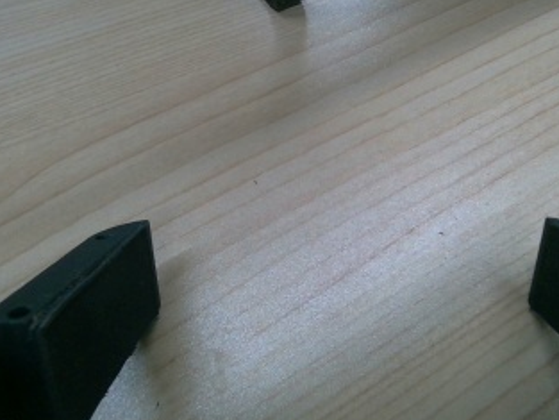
depth reading for pixel (x=342, y=36) - 19.0 centimeters
pixel (x=170, y=25) z-depth - 20.1 centimeters
pixel (x=240, y=181) distance to camera - 15.5 centimeters
distance from camera to pixel (x=442, y=295) - 12.9 centimeters
pixel (x=183, y=344)/pixel (x=213, y=202) farther from lens - pixel (x=213, y=202)
